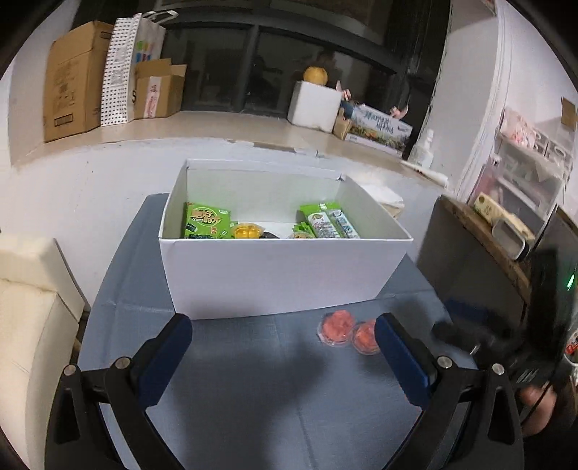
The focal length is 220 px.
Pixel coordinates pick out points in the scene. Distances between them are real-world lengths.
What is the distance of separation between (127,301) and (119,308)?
0.01m

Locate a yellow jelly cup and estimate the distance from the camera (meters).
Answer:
[247, 230], 0.312 meters

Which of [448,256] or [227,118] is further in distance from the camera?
[448,256]

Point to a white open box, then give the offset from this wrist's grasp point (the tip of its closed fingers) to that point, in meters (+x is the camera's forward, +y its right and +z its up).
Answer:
(282, 278), offset (0.094, -0.002, 0.006)

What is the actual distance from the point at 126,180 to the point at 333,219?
0.45 meters

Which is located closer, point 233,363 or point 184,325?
point 184,325

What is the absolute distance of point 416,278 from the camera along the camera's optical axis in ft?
1.29

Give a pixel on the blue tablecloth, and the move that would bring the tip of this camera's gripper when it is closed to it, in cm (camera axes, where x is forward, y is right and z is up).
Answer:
(253, 379), offset (7.0, -3.3, -9.9)

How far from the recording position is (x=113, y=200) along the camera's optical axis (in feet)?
1.32

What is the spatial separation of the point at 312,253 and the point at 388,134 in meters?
0.80

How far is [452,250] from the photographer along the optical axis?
79.7 centimetres

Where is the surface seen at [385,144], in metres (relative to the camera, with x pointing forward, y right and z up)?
(0.763, 0.409, 0.428)

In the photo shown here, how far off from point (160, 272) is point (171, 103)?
0.65 meters

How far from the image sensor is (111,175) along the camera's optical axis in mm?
366

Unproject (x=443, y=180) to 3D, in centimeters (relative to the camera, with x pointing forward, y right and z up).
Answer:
(60.7, 55.9, 24.6)

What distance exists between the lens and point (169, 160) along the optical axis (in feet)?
1.28

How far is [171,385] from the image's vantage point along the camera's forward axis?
170 mm

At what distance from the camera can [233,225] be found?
35.6 cm

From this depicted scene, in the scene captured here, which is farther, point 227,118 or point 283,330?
point 227,118

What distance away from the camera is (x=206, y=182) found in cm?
33.4

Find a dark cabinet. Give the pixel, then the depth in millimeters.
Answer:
(469,268), 718 millimeters

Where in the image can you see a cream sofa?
(24, 318)

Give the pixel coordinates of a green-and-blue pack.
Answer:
(328, 220)
